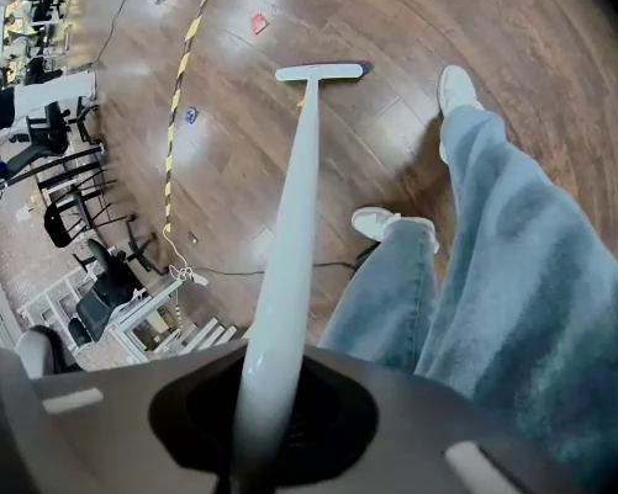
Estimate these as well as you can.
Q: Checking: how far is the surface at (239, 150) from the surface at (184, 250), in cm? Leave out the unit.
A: 93.6
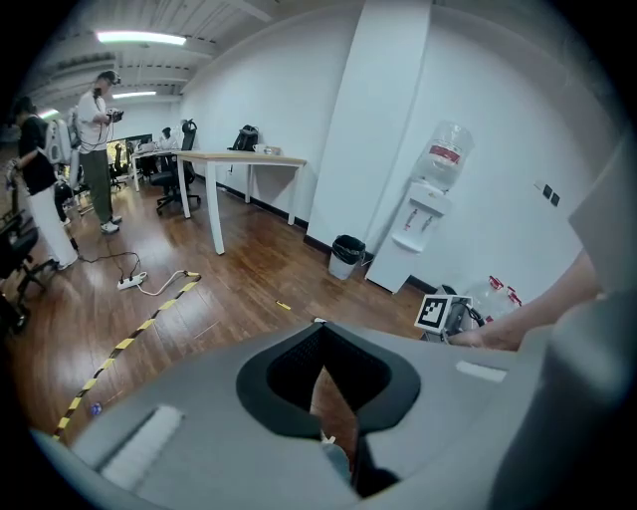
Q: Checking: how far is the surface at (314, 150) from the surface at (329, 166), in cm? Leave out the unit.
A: 42.9
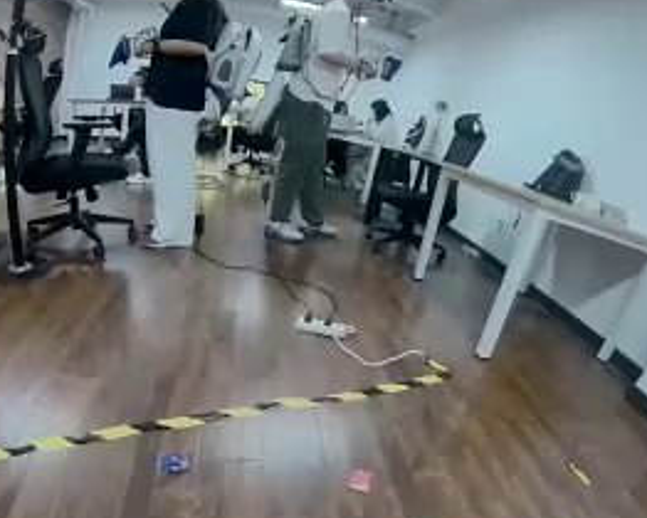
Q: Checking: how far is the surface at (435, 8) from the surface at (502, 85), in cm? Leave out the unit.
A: 257.7
